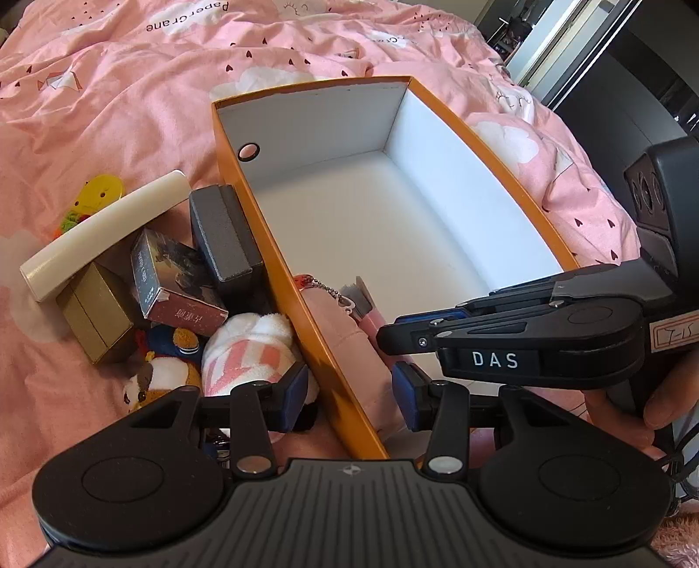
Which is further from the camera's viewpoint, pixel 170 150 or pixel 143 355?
pixel 170 150

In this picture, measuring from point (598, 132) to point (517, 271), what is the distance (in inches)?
73.07

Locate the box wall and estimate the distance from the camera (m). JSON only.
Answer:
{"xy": [280, 262], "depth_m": 0.179}

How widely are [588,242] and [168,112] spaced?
53.3 cm

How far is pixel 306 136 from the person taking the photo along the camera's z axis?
1.003ft

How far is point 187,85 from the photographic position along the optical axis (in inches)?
12.35

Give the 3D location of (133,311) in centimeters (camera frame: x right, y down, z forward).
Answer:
(-14.9, 1.4, 18.7)

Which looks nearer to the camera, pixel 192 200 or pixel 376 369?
pixel 376 369

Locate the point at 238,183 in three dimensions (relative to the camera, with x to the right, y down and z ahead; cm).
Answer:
(-7.9, -7.6, 21.1)

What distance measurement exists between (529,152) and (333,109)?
0.27 metres

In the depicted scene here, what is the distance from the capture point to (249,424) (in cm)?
7.7

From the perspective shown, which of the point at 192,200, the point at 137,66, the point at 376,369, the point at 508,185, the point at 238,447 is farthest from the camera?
the point at 137,66

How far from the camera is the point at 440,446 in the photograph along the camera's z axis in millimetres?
67

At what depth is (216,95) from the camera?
326mm

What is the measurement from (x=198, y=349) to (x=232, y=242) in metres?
0.07

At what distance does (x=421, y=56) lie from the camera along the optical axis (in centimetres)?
63.8

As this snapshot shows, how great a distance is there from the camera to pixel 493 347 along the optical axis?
0.11 meters

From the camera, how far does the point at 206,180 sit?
29.5cm
